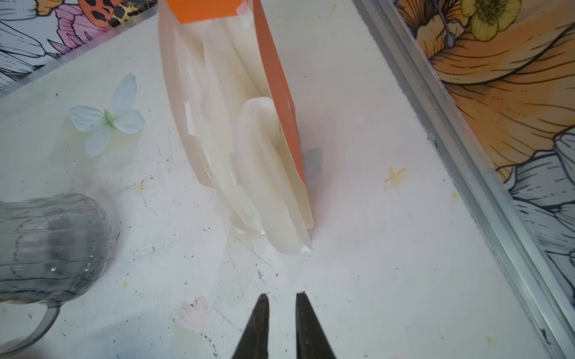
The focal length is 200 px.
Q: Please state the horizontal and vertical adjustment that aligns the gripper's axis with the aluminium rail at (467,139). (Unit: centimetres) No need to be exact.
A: The gripper should go 22 centimetres to the right and 3 centimetres up.
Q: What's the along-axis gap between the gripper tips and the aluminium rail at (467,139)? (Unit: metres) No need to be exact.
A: 0.17 metres ahead.
